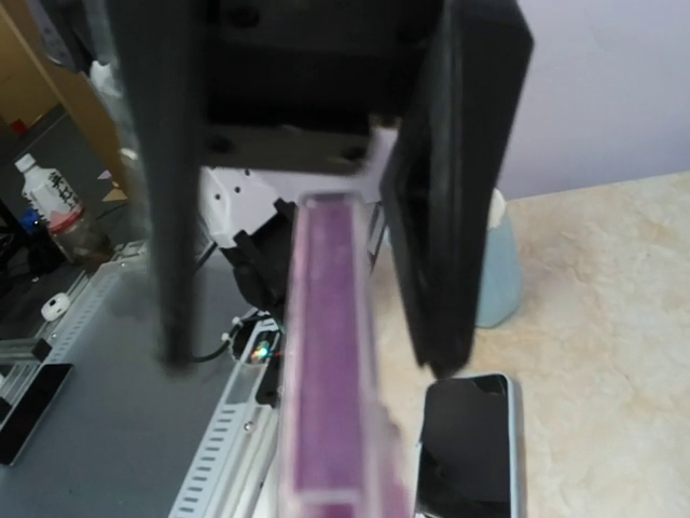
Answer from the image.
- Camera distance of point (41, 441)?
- 61 centimeters
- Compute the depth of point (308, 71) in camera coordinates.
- 13 centimeters
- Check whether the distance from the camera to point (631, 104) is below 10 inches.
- no
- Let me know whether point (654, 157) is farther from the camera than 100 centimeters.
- no
